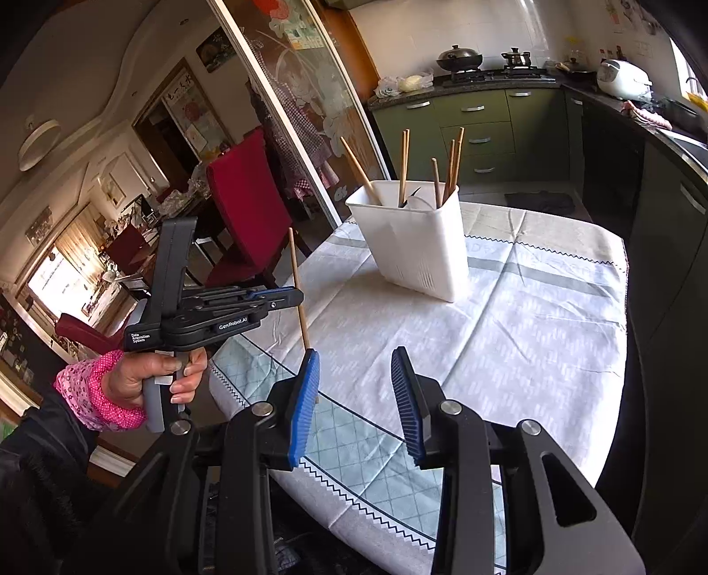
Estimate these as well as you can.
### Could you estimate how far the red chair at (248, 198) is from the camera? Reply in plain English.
Roughly 1.11 meters.

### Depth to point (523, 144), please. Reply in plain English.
The camera is 1.28 meters from point (523, 144).

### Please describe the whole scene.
A white container holding several thin sticks stands on a cloth-covered table, with the dark jaws of a gripper in the foreground. On the left, a hand with a pink cuff holds another black gripper-like device. Behind are green kitchen cabinets with pots on the stove, and a room with red chairs.

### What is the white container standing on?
It is standing on a table covered with a pale, patterned tablecloth.

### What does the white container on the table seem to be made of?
White plastic

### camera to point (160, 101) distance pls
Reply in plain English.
The camera is 2.30 meters from point (160, 101).

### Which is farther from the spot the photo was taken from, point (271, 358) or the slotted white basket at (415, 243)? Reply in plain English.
Probably point (271, 358).

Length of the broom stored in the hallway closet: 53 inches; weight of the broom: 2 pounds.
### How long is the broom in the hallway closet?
53 inches

